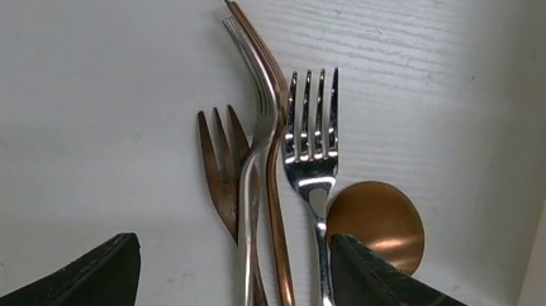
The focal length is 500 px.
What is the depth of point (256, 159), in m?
0.233
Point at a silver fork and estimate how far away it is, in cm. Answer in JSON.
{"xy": [311, 154], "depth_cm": 23.8}
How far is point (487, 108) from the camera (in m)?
0.248
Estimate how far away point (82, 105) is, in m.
0.223
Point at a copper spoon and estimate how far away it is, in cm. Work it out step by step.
Pixel: (371, 211)
Edges: (333, 201), (424, 240)
Size in the image = sqrt((424 - 333)^2 + (240 - 201)^2) = 99 px
Real size: about 5.0 cm
Depth = focal length * real size / size in the image = 500 * 5.0 / 99 = 25.3 cm
